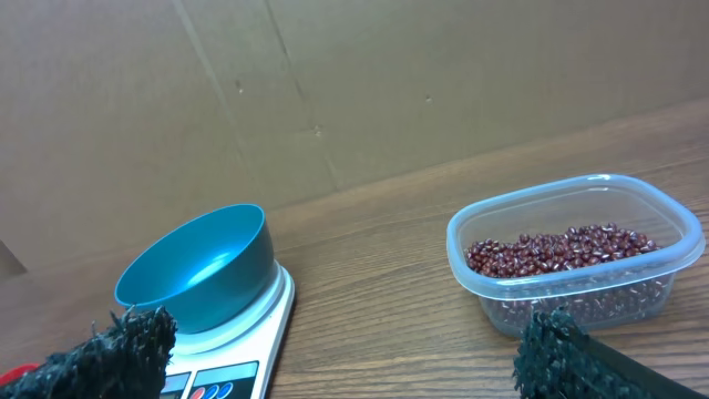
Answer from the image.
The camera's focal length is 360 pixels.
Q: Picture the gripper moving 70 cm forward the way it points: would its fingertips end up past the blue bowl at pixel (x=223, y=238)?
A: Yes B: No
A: A
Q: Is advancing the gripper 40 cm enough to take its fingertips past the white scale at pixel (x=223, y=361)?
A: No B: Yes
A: B
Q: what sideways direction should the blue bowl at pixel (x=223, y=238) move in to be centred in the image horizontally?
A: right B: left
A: A
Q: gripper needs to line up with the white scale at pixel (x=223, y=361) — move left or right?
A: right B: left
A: B
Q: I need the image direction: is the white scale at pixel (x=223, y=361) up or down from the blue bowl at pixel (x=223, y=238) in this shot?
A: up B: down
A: B
